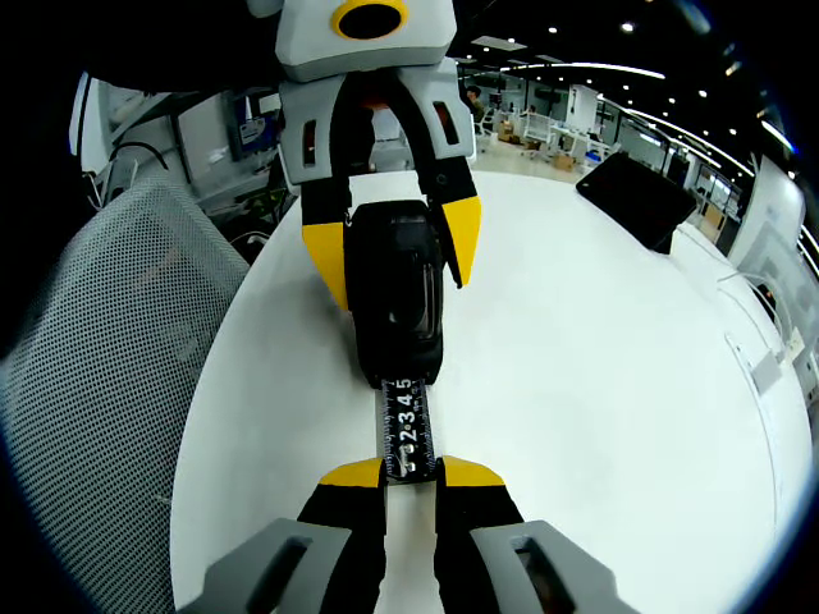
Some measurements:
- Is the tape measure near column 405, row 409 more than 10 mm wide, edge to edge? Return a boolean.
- True
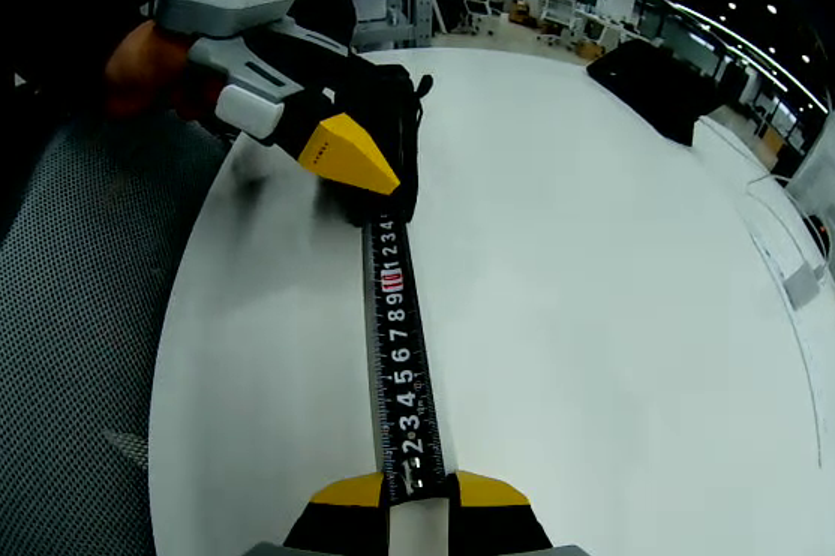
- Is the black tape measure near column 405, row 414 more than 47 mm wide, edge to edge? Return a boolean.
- False
